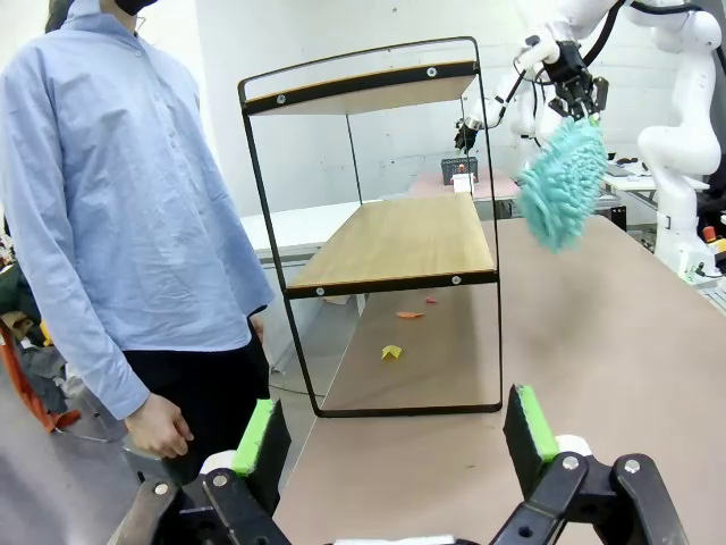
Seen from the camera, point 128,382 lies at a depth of 45.7cm.
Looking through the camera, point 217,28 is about 173.2cm away.
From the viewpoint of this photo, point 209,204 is 64.6cm away.
